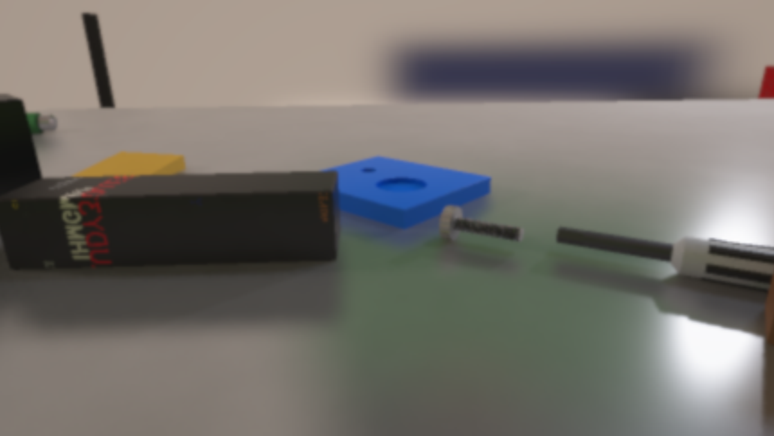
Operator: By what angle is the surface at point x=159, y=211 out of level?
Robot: approx. 90 degrees
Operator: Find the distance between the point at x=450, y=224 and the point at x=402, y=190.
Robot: approx. 2.4 inches
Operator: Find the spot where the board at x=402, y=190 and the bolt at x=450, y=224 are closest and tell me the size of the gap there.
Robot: approx. 0.7 inches
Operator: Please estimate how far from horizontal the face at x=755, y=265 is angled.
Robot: approx. 67 degrees
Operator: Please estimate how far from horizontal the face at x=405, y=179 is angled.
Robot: approx. 7 degrees
